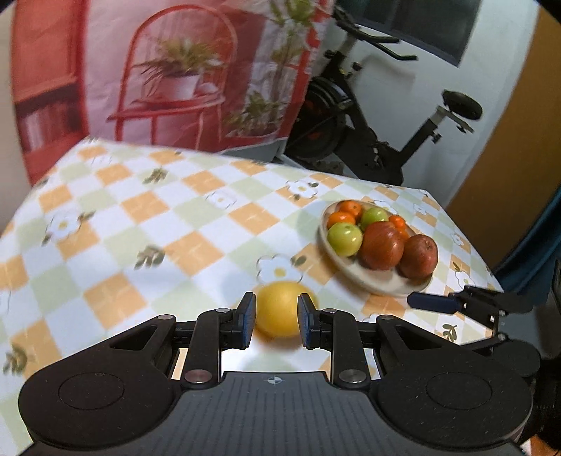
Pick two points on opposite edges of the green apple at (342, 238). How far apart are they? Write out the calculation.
Real span: about 4.7 cm
Edges: (326, 236), (361, 242)
Span in the image = sqrt((361 - 326)^2 + (242 - 236)^2) = 36 px
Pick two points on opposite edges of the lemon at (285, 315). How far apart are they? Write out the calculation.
Real span: about 5.1 cm
Edges: (284, 337), (287, 281)
Span in the image = sqrt((287 - 284)^2 + (337 - 281)^2) = 56 px
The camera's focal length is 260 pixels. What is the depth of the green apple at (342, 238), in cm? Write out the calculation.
Distance from the camera = focal length * real span / span in the image = 260 * 4.7 / 36 = 33.9 cm
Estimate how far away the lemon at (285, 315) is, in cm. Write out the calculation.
Distance from the camera = focal length * real span / span in the image = 260 * 5.1 / 56 = 23.7 cm
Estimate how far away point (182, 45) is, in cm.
59.8
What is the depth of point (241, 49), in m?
0.763
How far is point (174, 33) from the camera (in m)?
0.548
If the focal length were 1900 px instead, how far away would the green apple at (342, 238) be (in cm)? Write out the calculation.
Distance from the camera = focal length * real span / span in the image = 1900 * 4.7 / 36 = 248.1 cm
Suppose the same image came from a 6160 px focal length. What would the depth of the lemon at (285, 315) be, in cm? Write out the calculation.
Distance from the camera = focal length * real span / span in the image = 6160 * 5.1 / 56 = 561.0 cm
